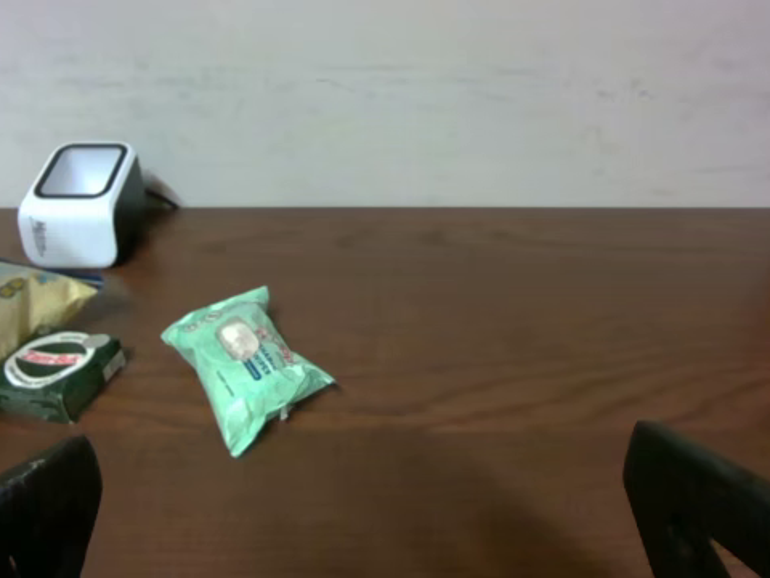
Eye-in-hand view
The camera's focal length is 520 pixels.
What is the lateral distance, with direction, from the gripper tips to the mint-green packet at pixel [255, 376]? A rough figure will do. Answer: left 6cm
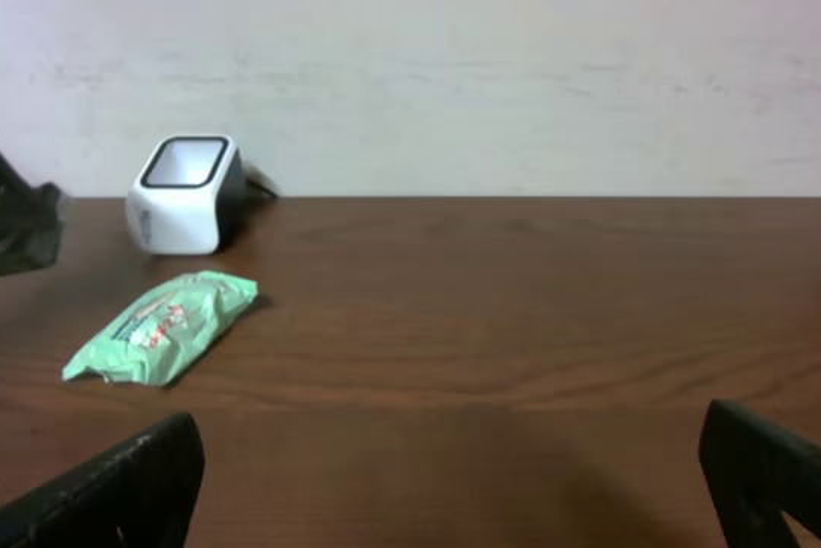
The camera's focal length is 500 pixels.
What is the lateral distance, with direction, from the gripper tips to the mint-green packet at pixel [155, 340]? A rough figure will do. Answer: left 19cm
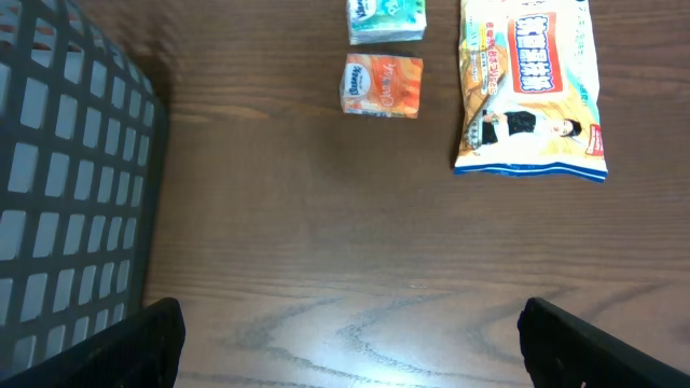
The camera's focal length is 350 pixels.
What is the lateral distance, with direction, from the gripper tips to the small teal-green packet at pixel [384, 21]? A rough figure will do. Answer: right 4cm
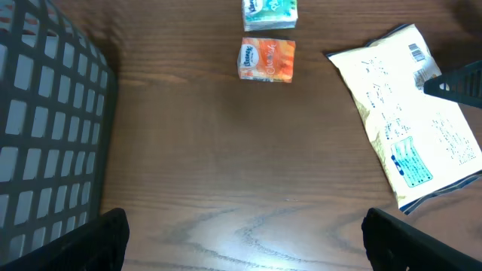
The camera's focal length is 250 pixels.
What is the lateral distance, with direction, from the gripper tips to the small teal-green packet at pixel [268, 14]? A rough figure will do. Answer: right 4cm
